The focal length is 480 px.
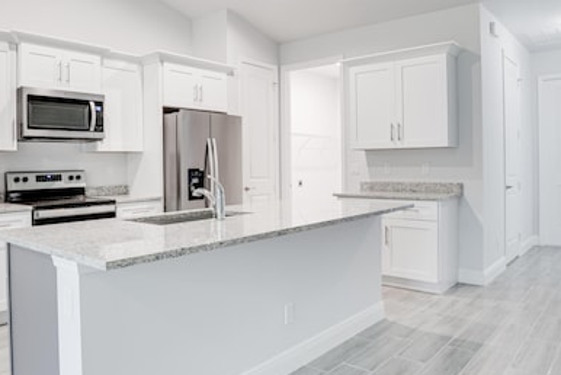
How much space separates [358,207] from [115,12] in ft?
10.9

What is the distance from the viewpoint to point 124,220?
2.56 m

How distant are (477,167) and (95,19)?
396 cm

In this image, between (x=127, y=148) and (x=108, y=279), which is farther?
(x=127, y=148)

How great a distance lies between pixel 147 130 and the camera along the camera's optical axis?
15.0 feet

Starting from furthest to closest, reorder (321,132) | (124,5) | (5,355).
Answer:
(321,132)
(124,5)
(5,355)

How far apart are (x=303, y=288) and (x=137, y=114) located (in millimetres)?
2660

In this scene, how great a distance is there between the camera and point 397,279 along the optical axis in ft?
15.3

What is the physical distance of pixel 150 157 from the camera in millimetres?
4554

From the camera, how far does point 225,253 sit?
91.2 inches

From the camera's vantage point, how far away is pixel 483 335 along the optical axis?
3382mm

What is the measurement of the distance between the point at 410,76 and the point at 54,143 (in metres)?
3.41

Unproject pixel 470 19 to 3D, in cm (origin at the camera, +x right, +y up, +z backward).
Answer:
(178, 159, -456)

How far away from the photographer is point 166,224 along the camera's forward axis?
8.20 ft

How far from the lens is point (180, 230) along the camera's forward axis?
210 cm

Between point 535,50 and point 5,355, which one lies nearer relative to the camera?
point 5,355

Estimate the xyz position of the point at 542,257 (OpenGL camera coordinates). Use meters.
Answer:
(3.11, -0.83, -5.92)

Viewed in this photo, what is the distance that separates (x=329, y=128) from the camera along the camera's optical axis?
8.25 m

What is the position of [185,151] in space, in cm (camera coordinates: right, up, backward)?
(-91, 34, -447)

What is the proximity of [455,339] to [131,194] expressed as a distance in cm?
321

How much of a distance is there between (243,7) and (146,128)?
1708mm

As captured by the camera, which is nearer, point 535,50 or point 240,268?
point 240,268

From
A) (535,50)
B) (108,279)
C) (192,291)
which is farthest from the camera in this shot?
(535,50)
